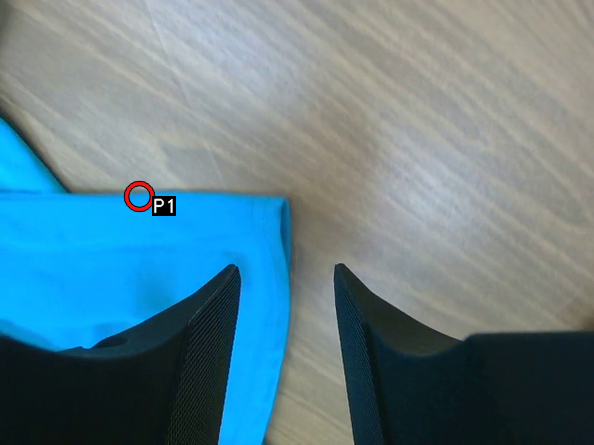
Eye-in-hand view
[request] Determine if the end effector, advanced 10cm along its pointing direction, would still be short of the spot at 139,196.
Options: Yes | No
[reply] No
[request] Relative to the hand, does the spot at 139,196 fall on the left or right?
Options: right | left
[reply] left
